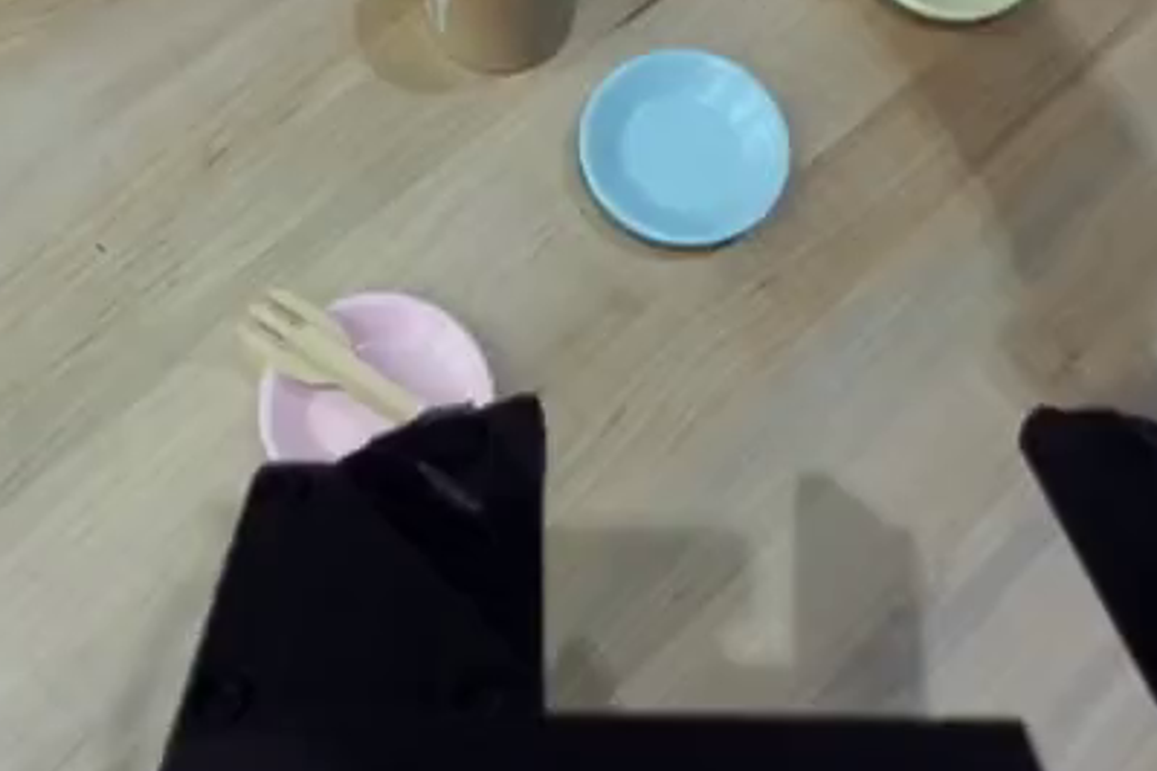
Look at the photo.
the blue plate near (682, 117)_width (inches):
3.0
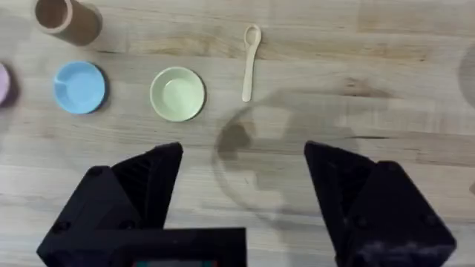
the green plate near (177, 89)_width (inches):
3.1
